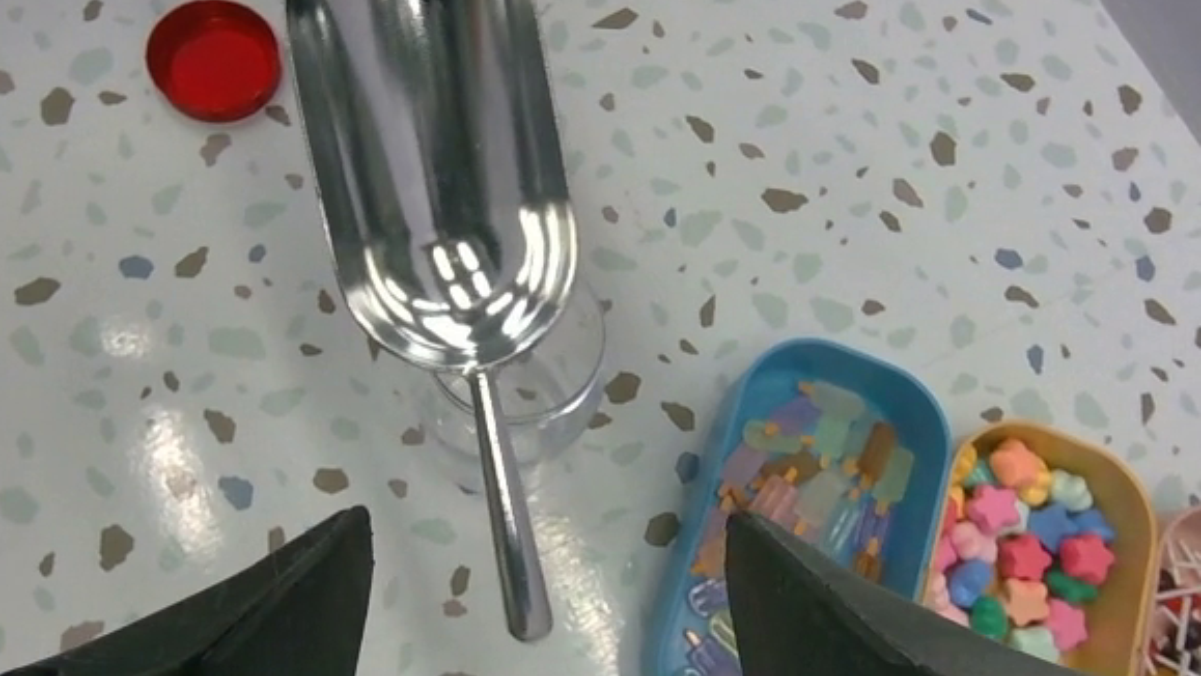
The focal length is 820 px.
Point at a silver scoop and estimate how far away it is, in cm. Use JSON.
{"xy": [420, 65], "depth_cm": 19.1}
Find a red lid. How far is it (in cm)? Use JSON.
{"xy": [212, 50], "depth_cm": 41.5}
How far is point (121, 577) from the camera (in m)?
0.356
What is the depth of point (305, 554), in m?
0.117
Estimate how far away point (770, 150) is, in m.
0.440
